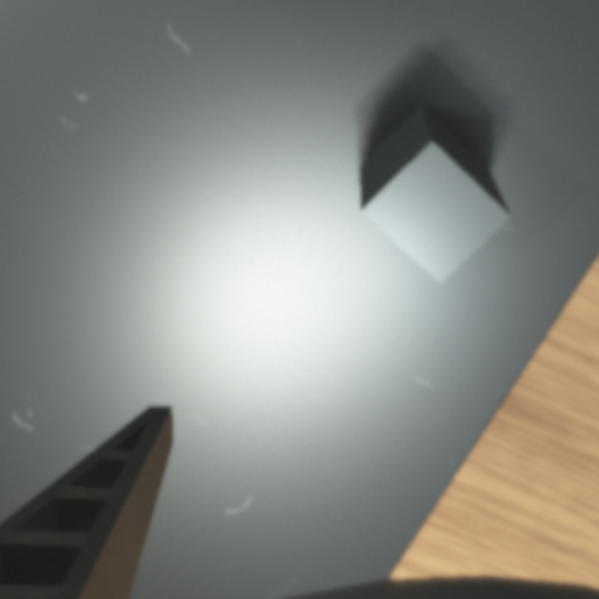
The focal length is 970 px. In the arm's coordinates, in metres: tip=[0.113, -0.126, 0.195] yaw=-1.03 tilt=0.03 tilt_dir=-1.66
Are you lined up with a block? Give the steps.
Block: at (431, 195)
Going straight down, the gripper lands at: (372, 86)
Error right in the image: about 0.022 m
Error up in the image: about -0.028 m
Image right, in the arm's axes = (cos(yaw), sin(yaw)) = (cos(-1.03), sin(-1.03)) = (0.515, -0.857)
Image up, in the arm's axes = (-sin(yaw), cos(yaw)) = (0.857, 0.515)
Move = error right * image right + error up * image up = 0.022 * (0.515, -0.857) + (-0.028) * (0.857, 0.515) = (-0.013, -0.033) m
Goal = tip + move = (0.113, -0.126) + (-0.013, -0.033) = (0.100, -0.159) m
Distance to move = sqrt((-0.013)^2 + (-0.033)^2) = 0.035 m
Lined up (within 0.02 m)? 0.035 >= 0.02, so no
